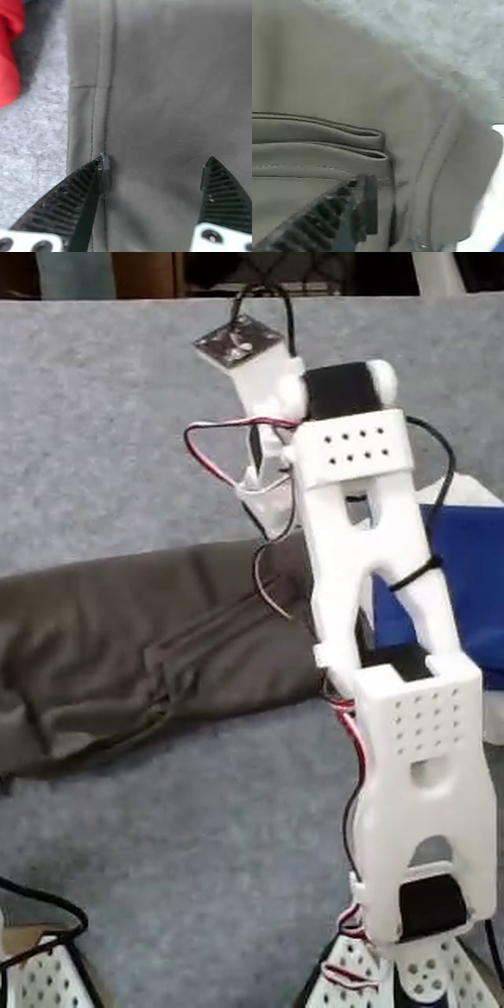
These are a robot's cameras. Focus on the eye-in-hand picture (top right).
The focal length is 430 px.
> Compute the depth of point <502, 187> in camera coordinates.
18.6 cm
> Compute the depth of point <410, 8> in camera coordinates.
17.5 cm
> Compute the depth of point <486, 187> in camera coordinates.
18.7 cm
